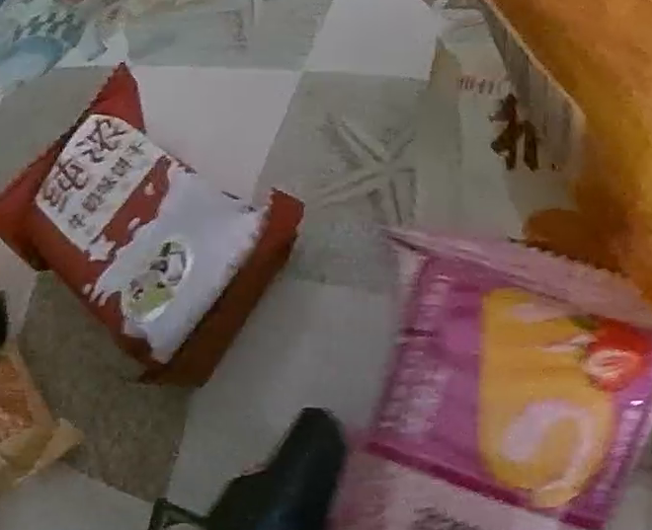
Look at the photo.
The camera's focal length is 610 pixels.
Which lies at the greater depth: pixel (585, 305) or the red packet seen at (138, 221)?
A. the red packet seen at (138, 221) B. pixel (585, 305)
A.
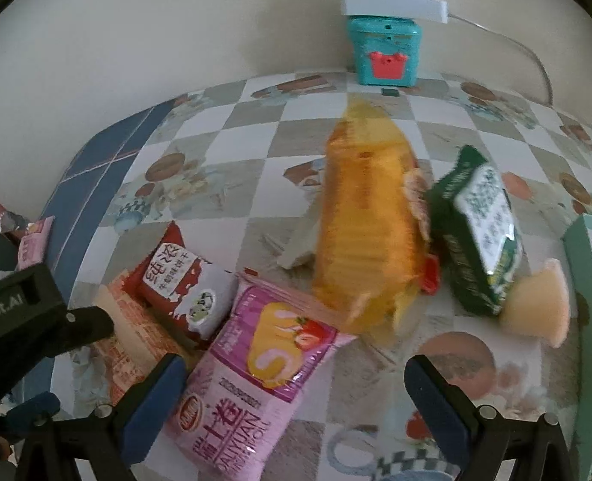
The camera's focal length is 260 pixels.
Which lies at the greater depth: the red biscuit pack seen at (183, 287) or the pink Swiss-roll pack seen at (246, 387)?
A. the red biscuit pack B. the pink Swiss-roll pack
A.
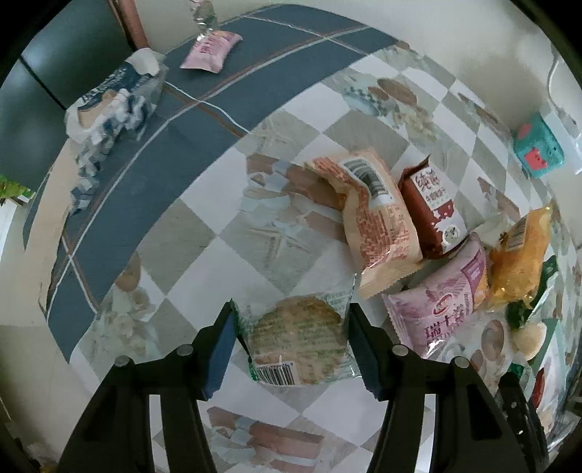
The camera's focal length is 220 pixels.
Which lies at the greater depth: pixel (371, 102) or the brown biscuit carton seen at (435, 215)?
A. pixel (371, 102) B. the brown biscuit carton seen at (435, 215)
A.
